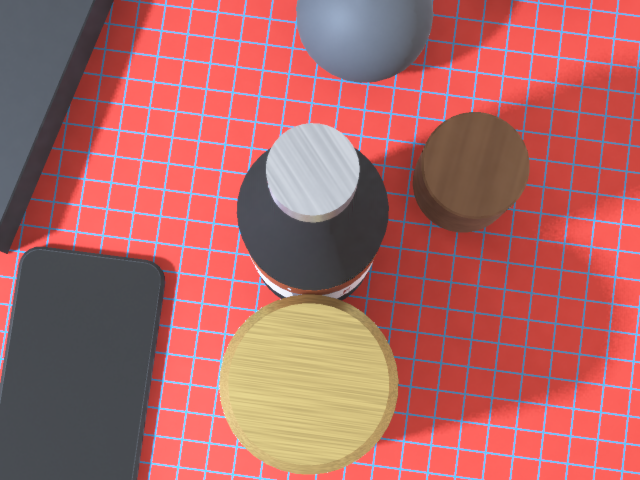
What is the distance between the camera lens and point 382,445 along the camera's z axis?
24.46 inches

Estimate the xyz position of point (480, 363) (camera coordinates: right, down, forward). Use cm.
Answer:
(8.0, 6.1, 62.6)

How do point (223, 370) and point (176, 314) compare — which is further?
point (176, 314)

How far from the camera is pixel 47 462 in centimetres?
61.1

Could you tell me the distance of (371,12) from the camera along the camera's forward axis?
58.0 centimetres

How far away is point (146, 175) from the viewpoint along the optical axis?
0.637m

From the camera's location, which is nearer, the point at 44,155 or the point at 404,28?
the point at 404,28

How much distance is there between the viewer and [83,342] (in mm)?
618

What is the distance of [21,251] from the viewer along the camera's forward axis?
0.632m

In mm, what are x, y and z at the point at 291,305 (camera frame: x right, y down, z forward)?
(-12, 27, 519)

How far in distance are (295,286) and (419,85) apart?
178 millimetres

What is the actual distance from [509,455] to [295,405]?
0.154 meters

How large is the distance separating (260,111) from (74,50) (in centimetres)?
9.7

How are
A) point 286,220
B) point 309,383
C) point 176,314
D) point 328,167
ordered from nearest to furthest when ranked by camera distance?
1. point 328,167
2. point 286,220
3. point 309,383
4. point 176,314

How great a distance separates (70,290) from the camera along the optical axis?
2.038 feet

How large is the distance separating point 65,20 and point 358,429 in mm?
251

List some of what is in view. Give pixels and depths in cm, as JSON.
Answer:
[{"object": "can", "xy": [308, 384], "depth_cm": 51.5}, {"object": "bottle", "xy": [312, 213], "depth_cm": 40.2}]

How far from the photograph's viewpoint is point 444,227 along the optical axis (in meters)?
0.629
